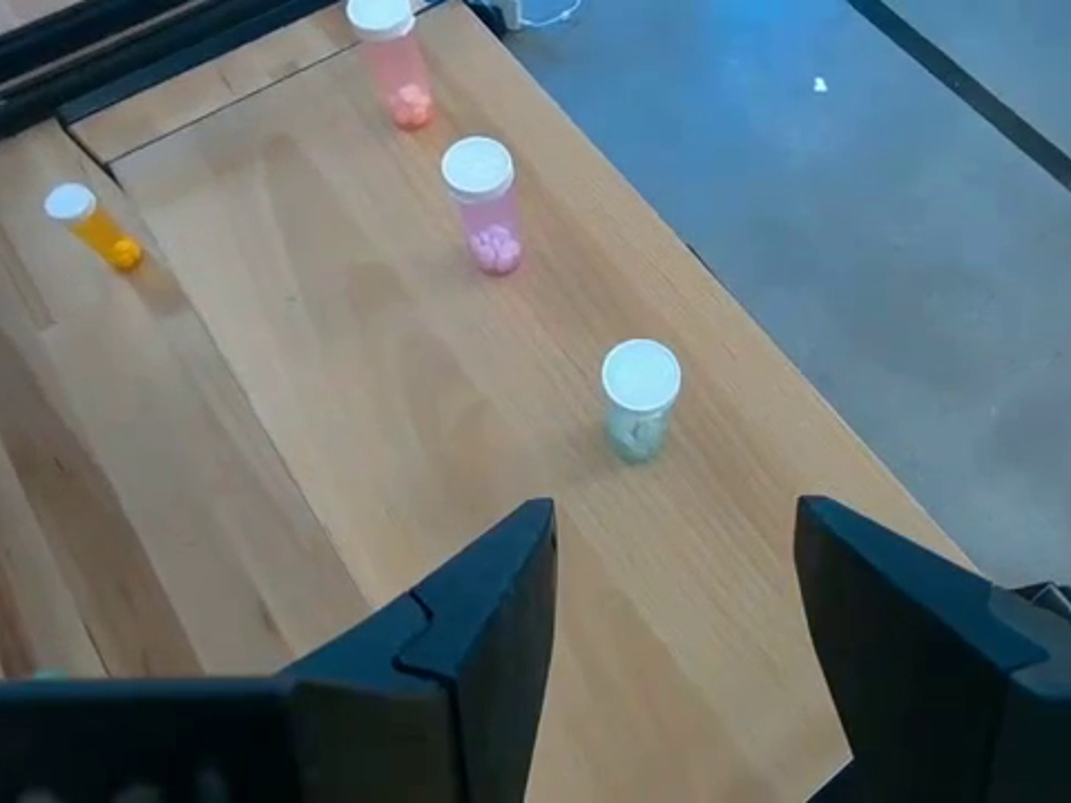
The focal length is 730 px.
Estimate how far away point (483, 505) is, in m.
0.286
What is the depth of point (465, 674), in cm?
6.0
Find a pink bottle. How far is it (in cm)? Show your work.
Position in the image: (478, 168)
Edges: (458, 208), (513, 202)
Size in the image = √((513 - 458)² + (208 - 202)²) = 55 px
Real size ≈ 2.2 cm
Distance = focal length · real size / size in the image = 730 · 2.2 / 55 = 29.2 cm
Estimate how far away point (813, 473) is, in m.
0.296
